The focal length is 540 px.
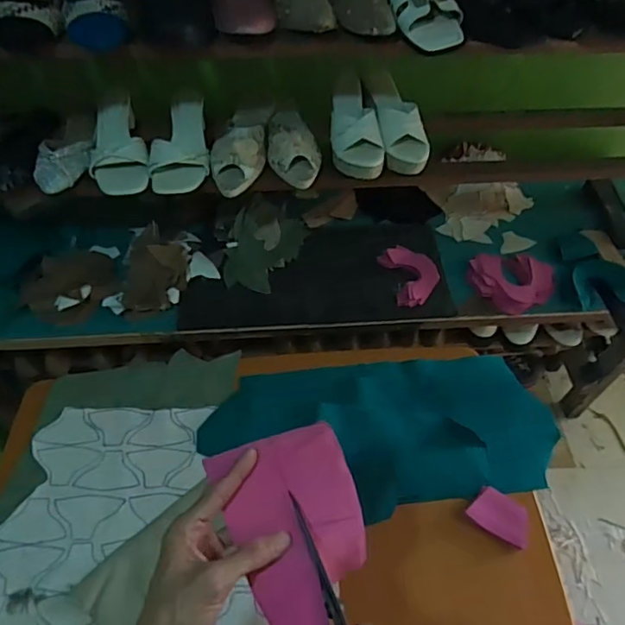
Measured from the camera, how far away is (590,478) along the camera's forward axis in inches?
58.96

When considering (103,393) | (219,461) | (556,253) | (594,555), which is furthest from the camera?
(594,555)

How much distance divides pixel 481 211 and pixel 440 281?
0.269 meters

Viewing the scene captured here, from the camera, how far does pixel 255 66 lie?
106.4cm

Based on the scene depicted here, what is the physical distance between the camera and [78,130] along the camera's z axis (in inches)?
38.83

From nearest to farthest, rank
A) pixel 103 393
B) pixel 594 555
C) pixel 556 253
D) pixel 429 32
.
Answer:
1. pixel 429 32
2. pixel 103 393
3. pixel 556 253
4. pixel 594 555

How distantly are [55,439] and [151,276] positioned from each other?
369mm

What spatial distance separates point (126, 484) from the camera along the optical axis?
29.71 inches

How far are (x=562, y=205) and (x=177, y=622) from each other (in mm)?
1209

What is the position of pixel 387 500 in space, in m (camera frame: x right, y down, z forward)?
(0.101, 0.254, 0.736)

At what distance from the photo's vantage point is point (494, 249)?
1.176 metres

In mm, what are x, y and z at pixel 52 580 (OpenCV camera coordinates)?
(-324, 333, 678)

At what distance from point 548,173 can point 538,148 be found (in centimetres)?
6.4

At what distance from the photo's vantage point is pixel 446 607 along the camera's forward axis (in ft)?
2.137

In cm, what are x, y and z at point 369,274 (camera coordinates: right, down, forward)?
(11.4, -7.7, 109.5)

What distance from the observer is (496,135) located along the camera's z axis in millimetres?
1278

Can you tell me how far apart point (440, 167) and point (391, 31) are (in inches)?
24.95

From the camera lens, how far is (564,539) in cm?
141.0

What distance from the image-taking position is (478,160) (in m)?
1.309

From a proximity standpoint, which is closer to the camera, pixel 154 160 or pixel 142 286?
pixel 154 160

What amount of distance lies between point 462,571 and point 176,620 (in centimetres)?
41.8

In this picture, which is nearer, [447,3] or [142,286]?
[447,3]
